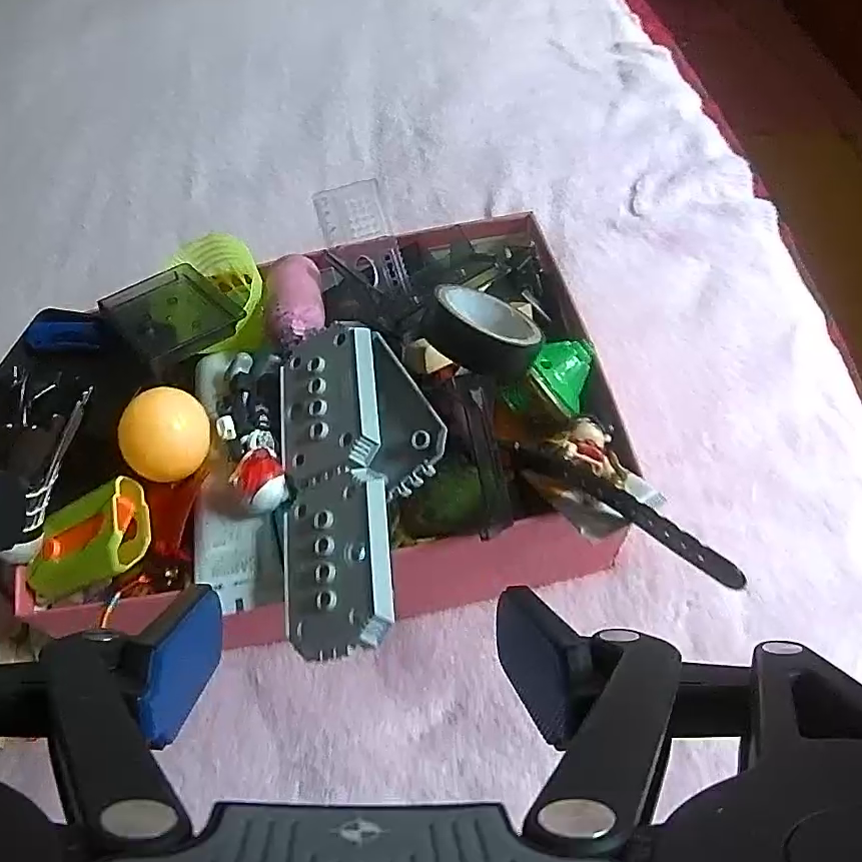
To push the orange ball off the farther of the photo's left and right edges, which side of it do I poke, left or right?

Left.

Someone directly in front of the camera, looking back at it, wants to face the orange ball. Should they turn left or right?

Right.

